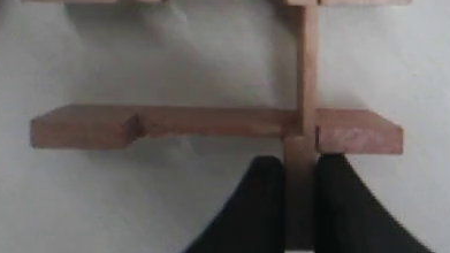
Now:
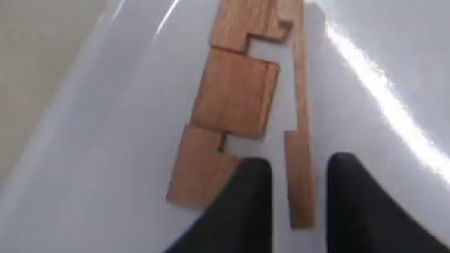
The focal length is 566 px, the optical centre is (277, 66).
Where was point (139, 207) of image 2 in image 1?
out of view
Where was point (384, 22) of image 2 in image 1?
out of view
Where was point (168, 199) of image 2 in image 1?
out of view
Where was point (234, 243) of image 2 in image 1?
on the gripper
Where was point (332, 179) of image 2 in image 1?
on the gripper
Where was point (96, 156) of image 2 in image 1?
out of view
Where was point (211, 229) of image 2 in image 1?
on the gripper
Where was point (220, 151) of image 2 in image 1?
out of view
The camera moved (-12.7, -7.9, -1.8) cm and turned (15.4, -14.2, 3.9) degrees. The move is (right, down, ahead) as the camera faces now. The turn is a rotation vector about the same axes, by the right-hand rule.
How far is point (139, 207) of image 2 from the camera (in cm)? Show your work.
In image 1: out of view, so can't triangulate
Depth ≈ 18.2 cm
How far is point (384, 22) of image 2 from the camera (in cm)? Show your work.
In image 1: out of view, so can't triangulate
Depth ≈ 18.3 cm
